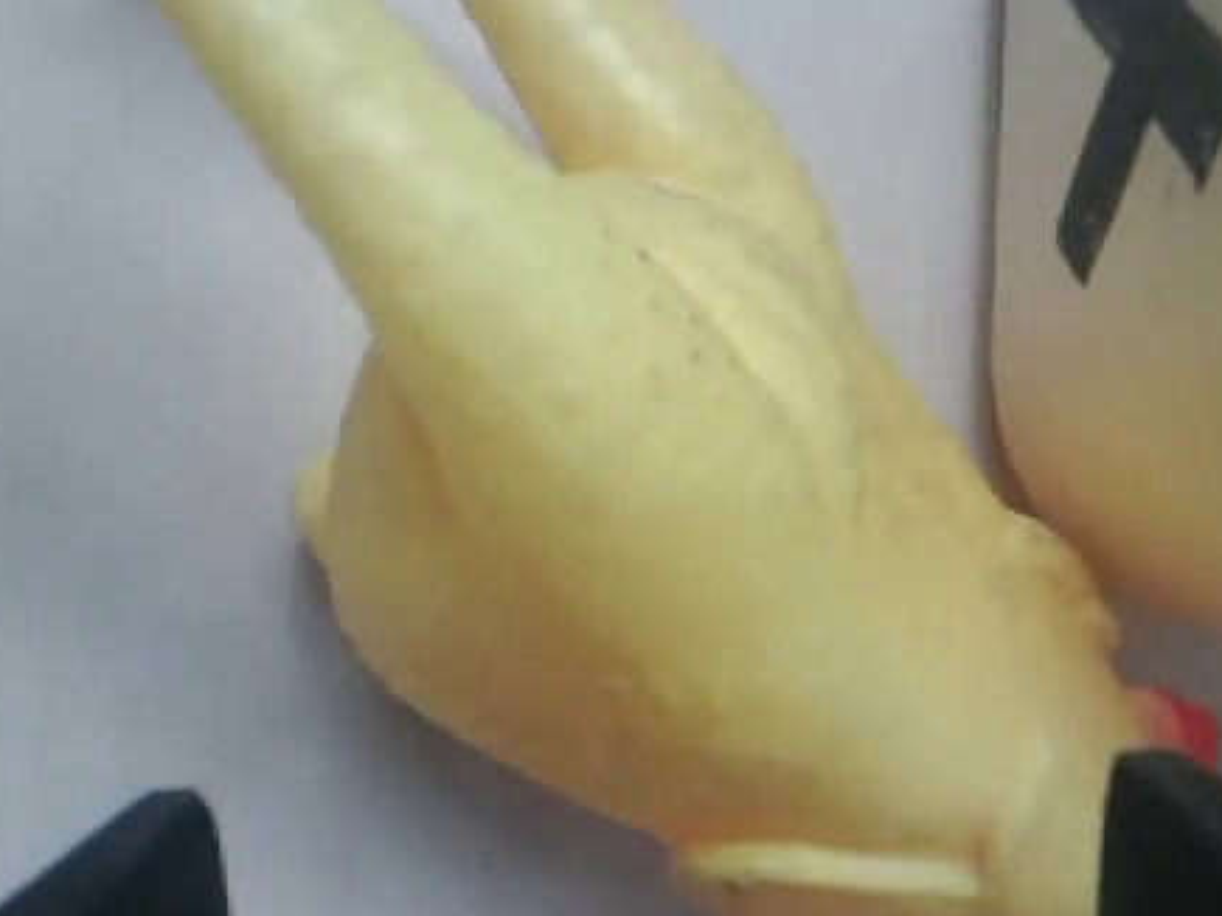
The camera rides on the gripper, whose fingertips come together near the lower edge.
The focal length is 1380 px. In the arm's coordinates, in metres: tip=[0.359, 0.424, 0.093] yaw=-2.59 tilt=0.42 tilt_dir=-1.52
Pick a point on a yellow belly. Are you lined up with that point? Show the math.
Yellow belly: at (684, 591)
Spot straight below the gripper: (584, 797)
Gap right in the image ≈ 0.005 m
Gap up in the image ≈ 0.025 m
Image right, in the arm's axes = (cos(yaw), sin(yaw)) = (cos(-2.59), sin(-2.59)) = (-0.852, -0.524)
Image up, in the arm's axes = (-sin(yaw), cos(yaw)) = (0.524, -0.852)
Move = gap right · image right + gap up · image up = 0.005 · (-0.852, -0.524) + 0.025 · (0.524, -0.852) = (0.009, -0.024) m
Goal = tip + move = (0.359, 0.424) + (0.009, -0.024) = (0.368, 0.400) m
Length of the move = √(0.009² + (-0.024)²) = 0.026 m
Lined up (within 0.02 m)? 0.026 ≥ 0.02, so no
